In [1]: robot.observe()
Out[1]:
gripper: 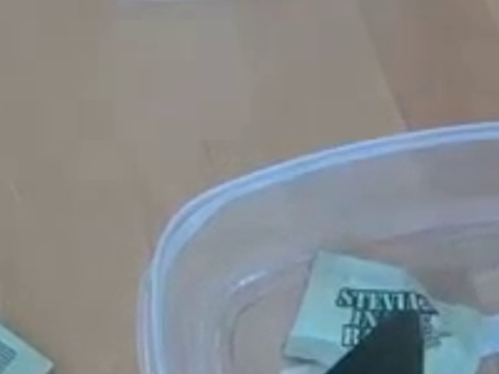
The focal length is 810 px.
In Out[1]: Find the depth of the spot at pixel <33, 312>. About 261 millimeters.
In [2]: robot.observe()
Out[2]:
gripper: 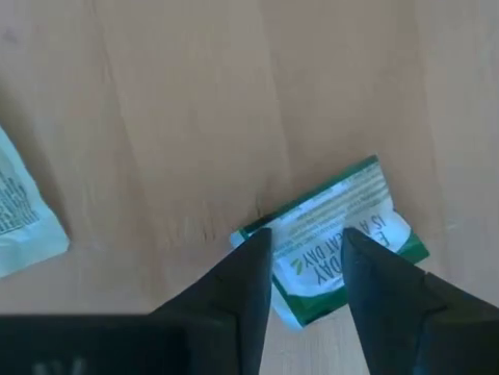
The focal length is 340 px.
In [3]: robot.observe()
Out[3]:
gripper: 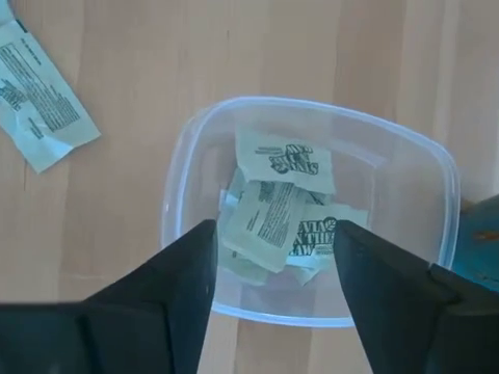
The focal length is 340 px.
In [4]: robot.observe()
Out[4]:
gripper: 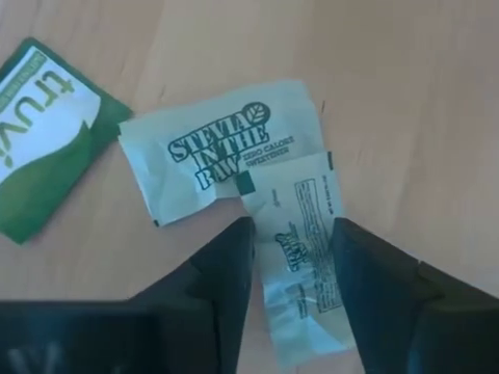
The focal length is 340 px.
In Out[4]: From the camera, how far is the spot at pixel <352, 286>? About 89 millimeters.
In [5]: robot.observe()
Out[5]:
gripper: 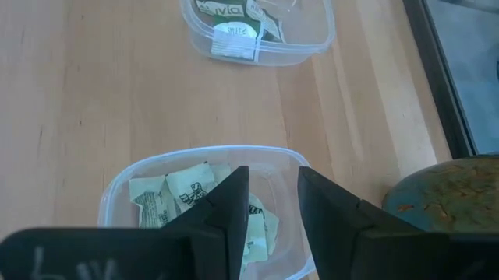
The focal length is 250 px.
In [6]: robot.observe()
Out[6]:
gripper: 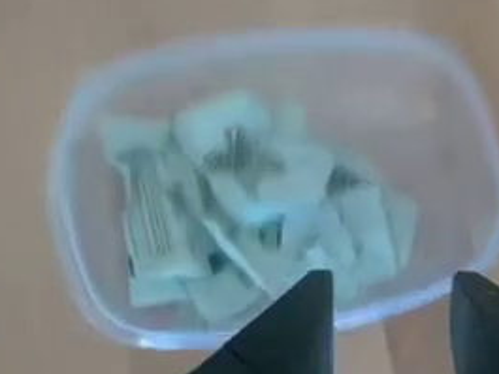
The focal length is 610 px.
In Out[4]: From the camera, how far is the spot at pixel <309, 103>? About 110 millimeters.
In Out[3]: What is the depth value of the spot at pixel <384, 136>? About 219 millimeters.
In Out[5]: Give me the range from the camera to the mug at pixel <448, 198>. About 191 millimeters.
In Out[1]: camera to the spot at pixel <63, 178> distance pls About 284 millimeters.
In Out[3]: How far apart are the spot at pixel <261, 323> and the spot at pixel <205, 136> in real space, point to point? About 110 millimeters.
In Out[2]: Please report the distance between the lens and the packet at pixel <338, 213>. About 103 millimeters.
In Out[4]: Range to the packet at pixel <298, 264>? About 110 millimeters.
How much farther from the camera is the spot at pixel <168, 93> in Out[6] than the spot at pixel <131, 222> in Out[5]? 66 millimeters.
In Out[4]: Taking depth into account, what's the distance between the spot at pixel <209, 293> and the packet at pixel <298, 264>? About 54 millimeters.
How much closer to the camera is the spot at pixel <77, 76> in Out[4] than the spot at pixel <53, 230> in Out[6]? 121 millimeters.
